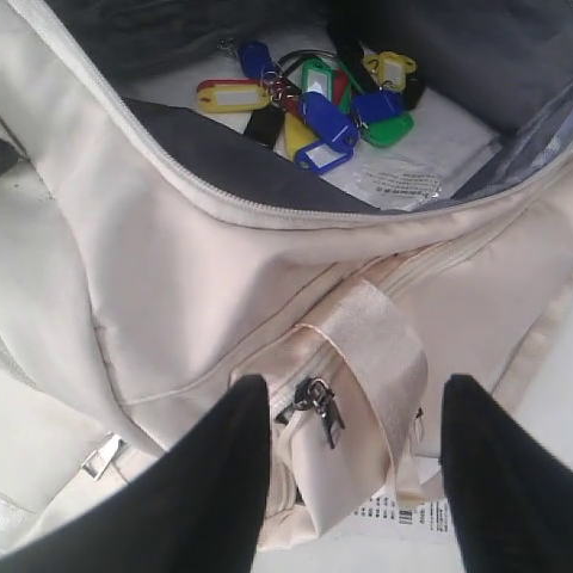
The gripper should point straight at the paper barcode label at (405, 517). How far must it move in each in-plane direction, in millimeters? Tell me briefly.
31 mm right and 186 mm down, roughly.
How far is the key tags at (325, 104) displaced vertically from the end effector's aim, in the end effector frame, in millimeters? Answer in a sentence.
You need 33 mm up.
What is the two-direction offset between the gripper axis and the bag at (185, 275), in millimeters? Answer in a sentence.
It needs 54 mm left and 1 mm up.
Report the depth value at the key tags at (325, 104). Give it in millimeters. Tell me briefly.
381 mm, roughly.
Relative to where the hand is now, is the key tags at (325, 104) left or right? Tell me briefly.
Left, I think.
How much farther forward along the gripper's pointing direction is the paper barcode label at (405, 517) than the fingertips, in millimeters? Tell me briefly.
Close to 165 mm.
